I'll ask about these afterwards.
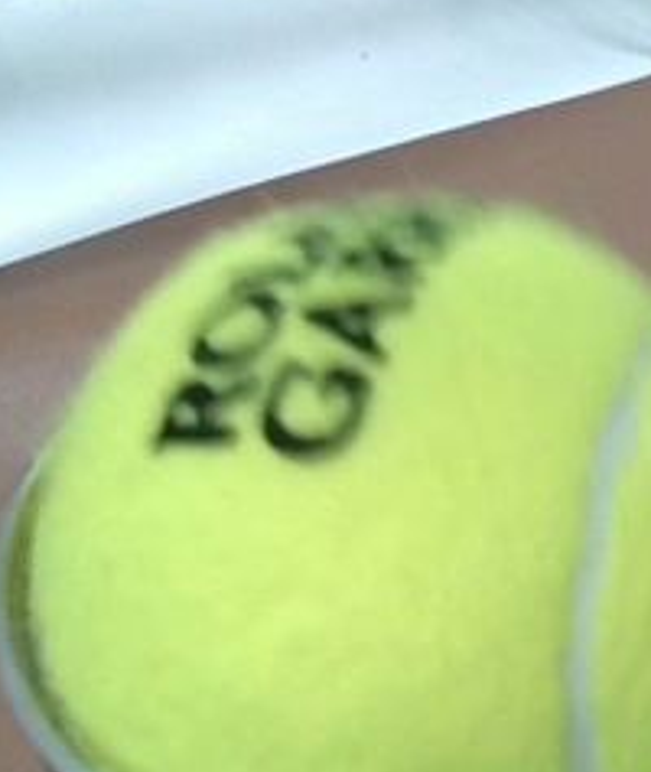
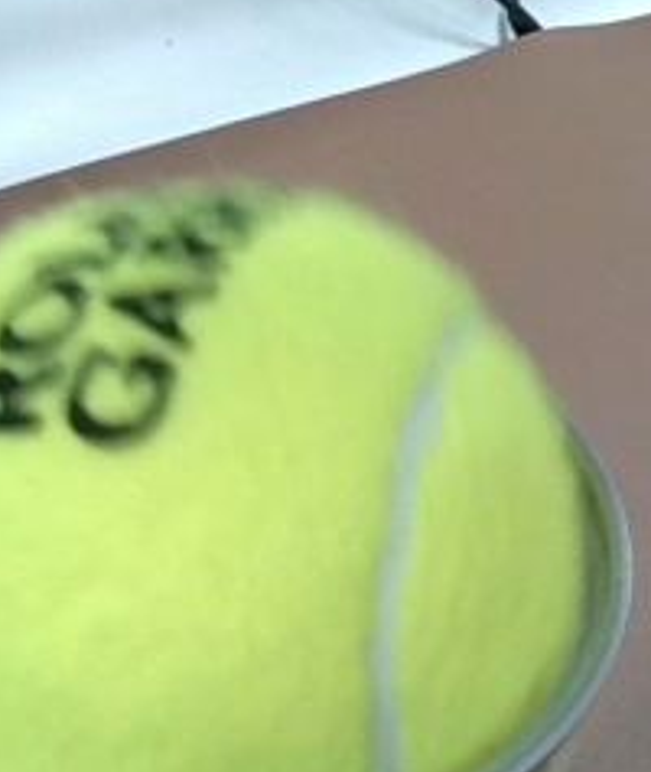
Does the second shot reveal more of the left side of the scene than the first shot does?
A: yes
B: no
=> B
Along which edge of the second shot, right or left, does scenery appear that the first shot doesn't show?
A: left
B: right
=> B
